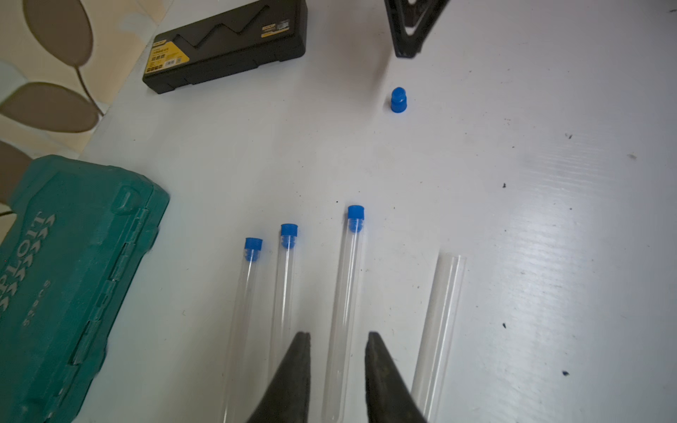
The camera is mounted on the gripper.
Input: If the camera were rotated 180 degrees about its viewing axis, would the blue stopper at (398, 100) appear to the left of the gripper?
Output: Yes.
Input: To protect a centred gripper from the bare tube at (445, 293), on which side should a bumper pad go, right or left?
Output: Right.
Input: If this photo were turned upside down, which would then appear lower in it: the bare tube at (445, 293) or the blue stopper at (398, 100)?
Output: The blue stopper.
